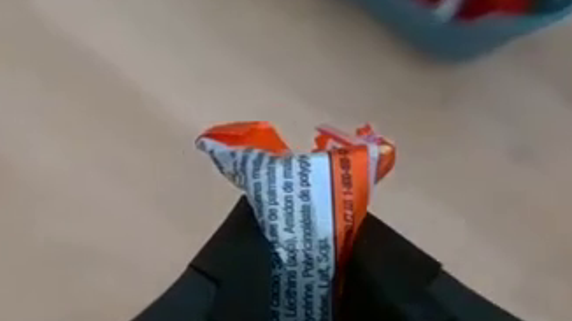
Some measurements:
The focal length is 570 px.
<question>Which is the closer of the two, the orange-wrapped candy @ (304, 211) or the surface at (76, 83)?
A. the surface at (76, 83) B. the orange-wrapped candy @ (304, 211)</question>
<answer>B.</answer>
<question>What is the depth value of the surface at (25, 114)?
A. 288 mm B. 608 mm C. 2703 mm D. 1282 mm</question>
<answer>A.</answer>
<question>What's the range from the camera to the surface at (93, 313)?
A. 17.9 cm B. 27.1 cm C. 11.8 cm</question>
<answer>B.</answer>
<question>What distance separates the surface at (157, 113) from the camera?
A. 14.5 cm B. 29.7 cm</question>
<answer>B.</answer>
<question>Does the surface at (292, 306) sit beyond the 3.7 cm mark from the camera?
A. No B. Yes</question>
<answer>B.</answer>
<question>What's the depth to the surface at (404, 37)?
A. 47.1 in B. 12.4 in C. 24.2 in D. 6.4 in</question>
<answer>B.</answer>
